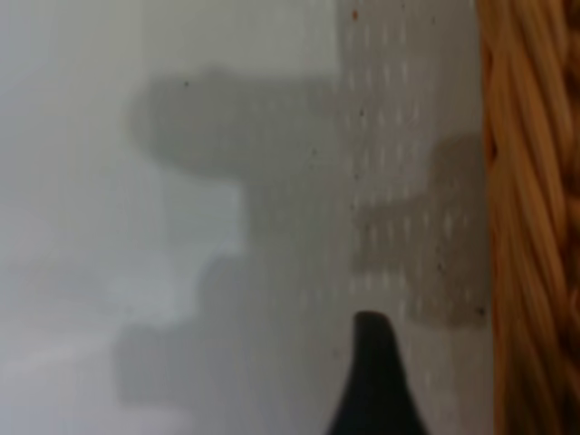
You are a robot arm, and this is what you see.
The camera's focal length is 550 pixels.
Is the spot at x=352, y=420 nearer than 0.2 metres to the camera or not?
Yes

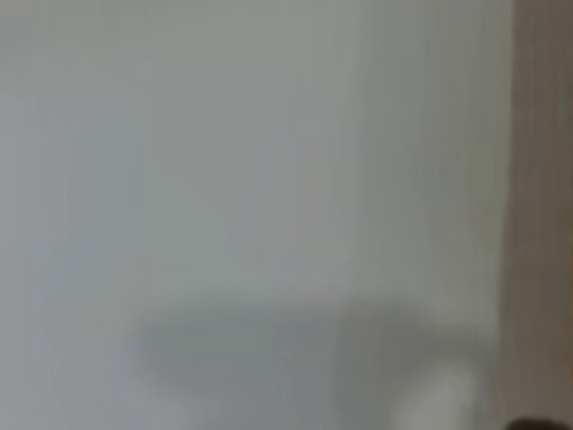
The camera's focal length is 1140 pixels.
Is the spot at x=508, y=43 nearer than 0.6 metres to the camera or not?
Yes

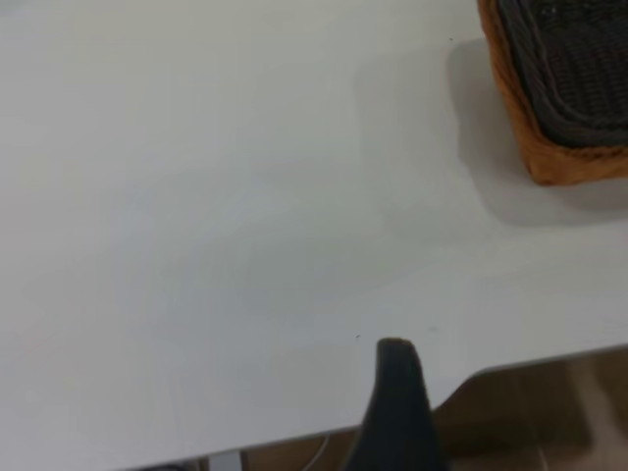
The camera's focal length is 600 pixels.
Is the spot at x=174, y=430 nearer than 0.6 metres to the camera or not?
Yes

